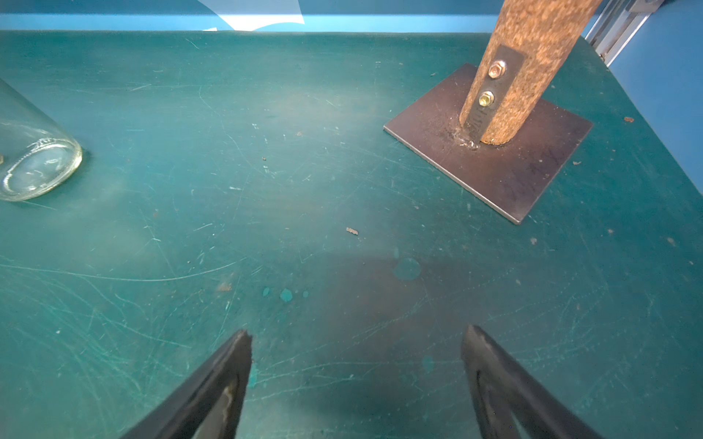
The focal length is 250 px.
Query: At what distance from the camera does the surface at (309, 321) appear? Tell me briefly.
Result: The surface at (309, 321) sits 6.7 inches from the camera.
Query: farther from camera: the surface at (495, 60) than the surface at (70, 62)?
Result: no
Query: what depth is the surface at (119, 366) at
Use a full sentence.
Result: Judging by eye, the surface at (119, 366) is 6.2 inches from the camera.
